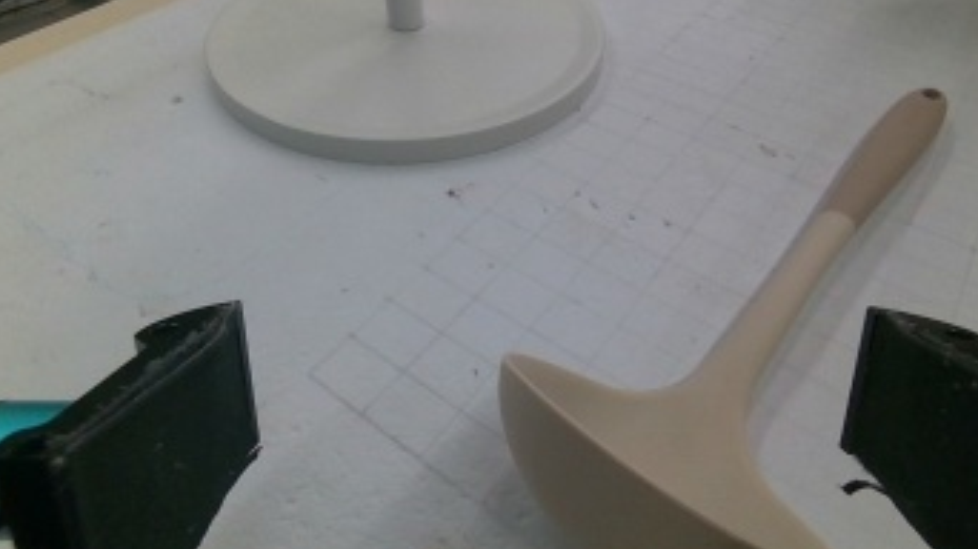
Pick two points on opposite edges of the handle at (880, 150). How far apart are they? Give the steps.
Real size ~ 2.3 cm
Endpoints: (864, 137), (906, 171)
Apparent size = sqrt((906 - 864)**2 + (171 - 137)**2) = 54 px
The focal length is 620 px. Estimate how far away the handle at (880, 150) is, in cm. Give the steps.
Depth = focal length * real size / apparent size = 620 * 2.3 / 54 = 26.4 cm
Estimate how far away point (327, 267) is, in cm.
23.2
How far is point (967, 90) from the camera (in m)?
0.320
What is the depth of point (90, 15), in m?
0.361
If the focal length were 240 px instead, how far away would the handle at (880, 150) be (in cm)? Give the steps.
Depth = focal length * real size / apparent size = 240 * 2.3 / 54 = 10.2 cm
